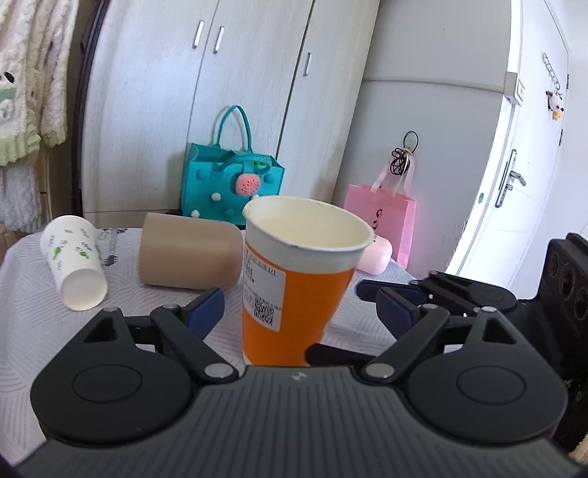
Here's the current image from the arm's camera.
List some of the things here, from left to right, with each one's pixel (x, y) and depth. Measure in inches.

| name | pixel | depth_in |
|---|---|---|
| white paper cup | [68, 243] | 7.3 |
| white door | [147, 60] | 23.9 |
| white wardrobe | [163, 76] | 26.0 |
| brown cup | [176, 251] | 9.4 |
| teal handbag | [218, 183] | 28.4 |
| pink rounded object | [247, 184] | 29.0 |
| white door | [251, 55] | 30.7 |
| orange paper cup | [302, 256] | 5.4 |
| white door | [327, 84] | 38.9 |
| pink rounded object | [375, 259] | 15.3 |
| pink gift bag | [387, 206] | 36.5 |

